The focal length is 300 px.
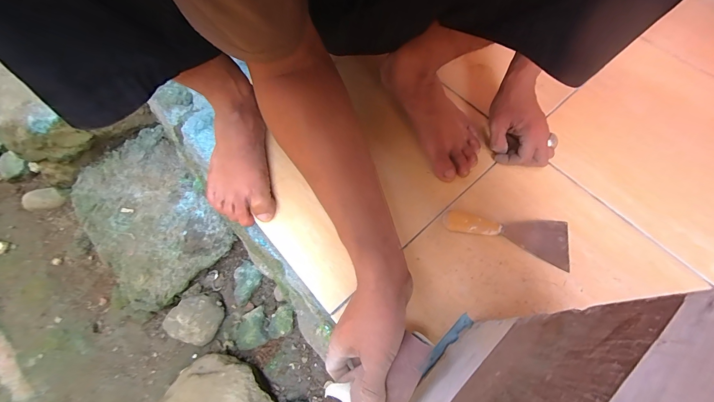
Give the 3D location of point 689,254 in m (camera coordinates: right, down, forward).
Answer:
(0.445, 0.071, 0.405)

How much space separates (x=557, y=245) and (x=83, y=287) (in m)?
1.13

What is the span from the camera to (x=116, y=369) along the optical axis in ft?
2.48

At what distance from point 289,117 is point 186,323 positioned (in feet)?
2.18

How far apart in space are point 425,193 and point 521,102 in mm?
183

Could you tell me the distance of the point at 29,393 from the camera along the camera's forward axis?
28.29 inches

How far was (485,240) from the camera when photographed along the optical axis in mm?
419

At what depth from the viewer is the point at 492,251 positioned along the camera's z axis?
412mm

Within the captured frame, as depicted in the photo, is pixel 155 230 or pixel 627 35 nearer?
pixel 627 35

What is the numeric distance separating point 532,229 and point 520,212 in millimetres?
29

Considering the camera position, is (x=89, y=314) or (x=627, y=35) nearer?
(x=627, y=35)

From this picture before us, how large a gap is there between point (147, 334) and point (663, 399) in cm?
98.9

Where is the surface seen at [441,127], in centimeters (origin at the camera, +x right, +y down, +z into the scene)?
(12.5, -10.9, 44.8)

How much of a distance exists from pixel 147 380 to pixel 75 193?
526 millimetres

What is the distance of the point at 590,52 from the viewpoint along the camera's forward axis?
277 mm

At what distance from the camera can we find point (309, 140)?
0.27 metres

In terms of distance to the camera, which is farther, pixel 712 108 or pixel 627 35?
pixel 712 108

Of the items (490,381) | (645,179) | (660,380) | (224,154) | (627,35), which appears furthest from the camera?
(645,179)

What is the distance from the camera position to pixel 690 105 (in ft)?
1.83

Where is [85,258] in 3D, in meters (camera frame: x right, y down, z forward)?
(-0.775, 0.164, 0.863)

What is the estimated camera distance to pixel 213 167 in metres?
0.42

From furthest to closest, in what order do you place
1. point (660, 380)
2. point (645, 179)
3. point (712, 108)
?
point (712, 108) > point (645, 179) > point (660, 380)

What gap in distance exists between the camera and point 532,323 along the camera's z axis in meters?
0.23
